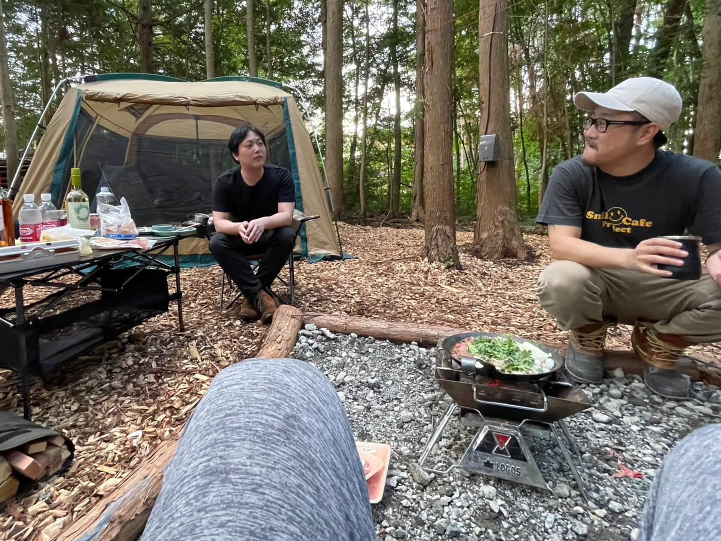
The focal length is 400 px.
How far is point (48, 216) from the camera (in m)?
2.104
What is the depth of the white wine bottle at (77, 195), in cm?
201.2
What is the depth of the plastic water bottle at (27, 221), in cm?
184.1
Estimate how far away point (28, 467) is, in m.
1.216
